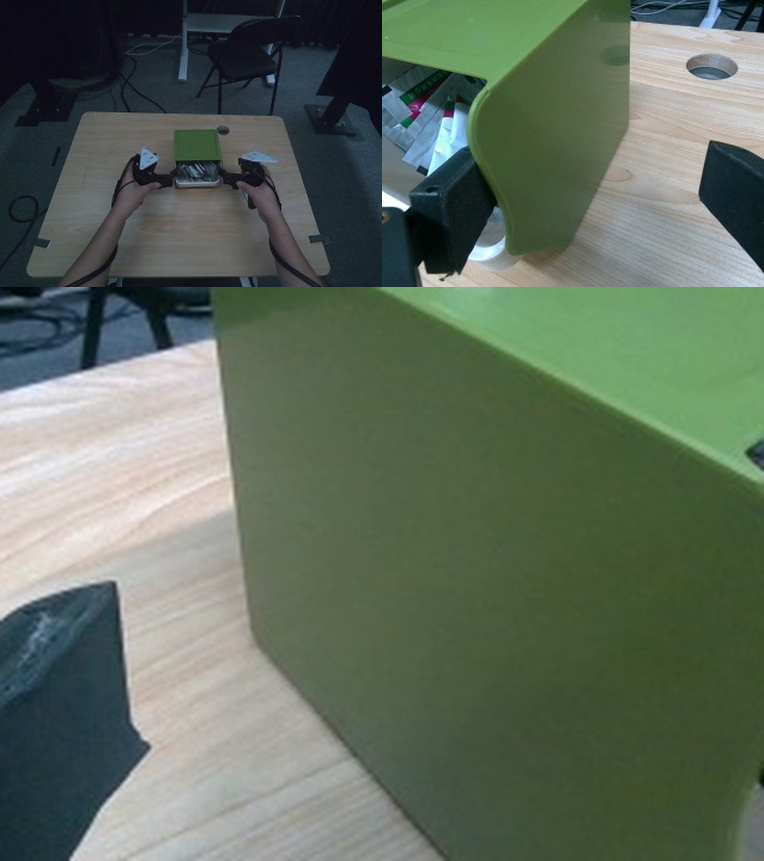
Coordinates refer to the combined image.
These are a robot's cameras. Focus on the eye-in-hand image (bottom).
Prompt: Please compute the straight-line distance between the green box at (496,615) and the spot at pixel (215,436).
Response: 22.9 centimetres.

Prompt: I want to know how far the spot at pixel (308,796) is from the spot at pixel (404,372).
Response: 11.9 centimetres.

Prompt: I'd like to know the distance between the spot at pixel (168,475) and the spot at pixel (237,498).
Response: 11.8 centimetres.

Prompt: how far is it the spot at pixel (61,368) to the spot at pixel (475,451)
Response: 175.0 centimetres.

